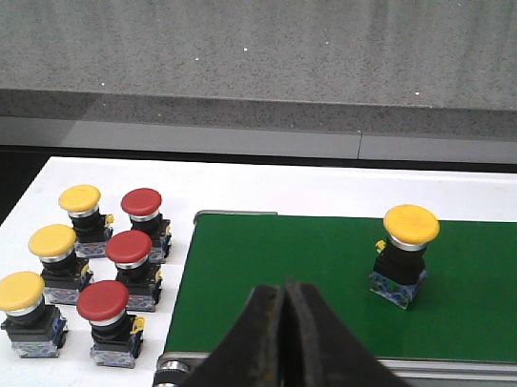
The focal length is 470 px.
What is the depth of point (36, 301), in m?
0.367
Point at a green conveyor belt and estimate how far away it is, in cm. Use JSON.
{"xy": [502, 297], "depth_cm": 37.1}
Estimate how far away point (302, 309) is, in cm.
10.0
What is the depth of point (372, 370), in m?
0.076
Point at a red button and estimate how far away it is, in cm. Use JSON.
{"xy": [103, 299], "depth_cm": 35.9}
